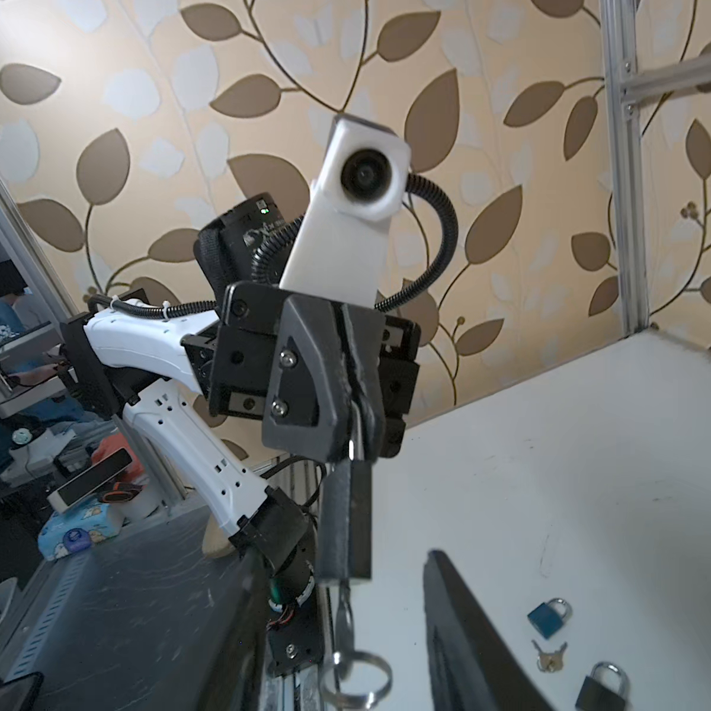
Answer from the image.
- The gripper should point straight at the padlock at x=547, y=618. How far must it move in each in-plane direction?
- Right 8.4 inches and down 13.4 inches
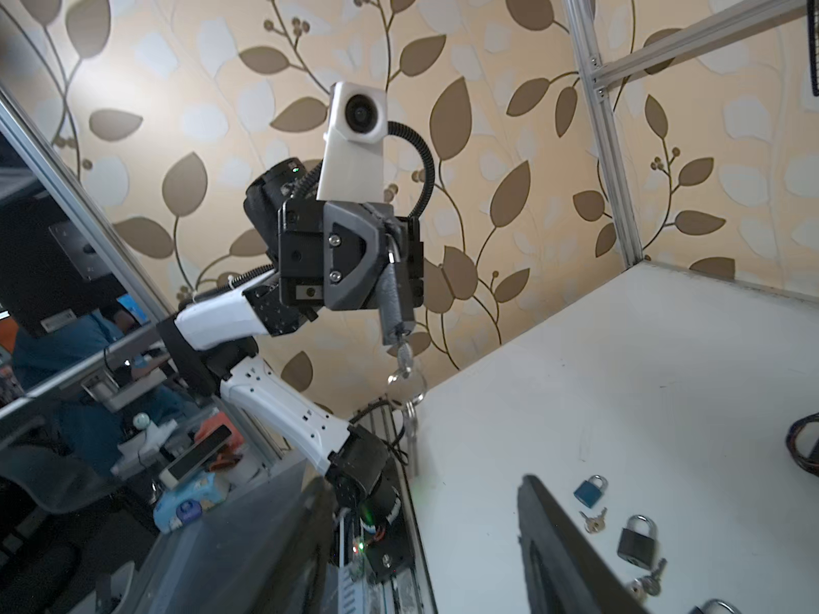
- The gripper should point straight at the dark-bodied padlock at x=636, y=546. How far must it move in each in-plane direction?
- Right 9.1 inches and down 12.1 inches
